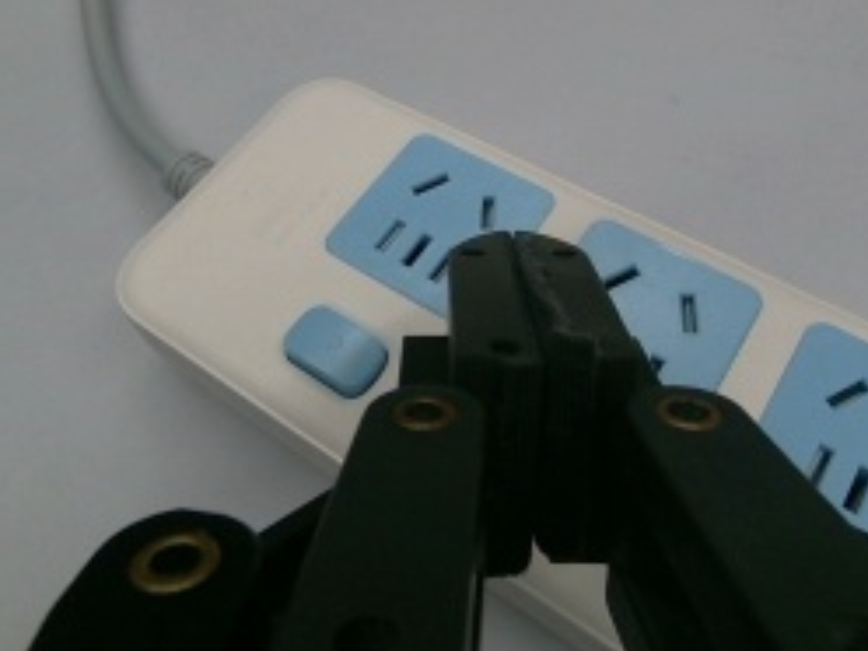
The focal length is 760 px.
[request] After turning the image a quarter turn clockwise, would the blue switch sit below or above the power strip?
[reply] Above.
[request] To centre the power strip, which direction would be counterproductive to pan, left or right?
[reply] Left.
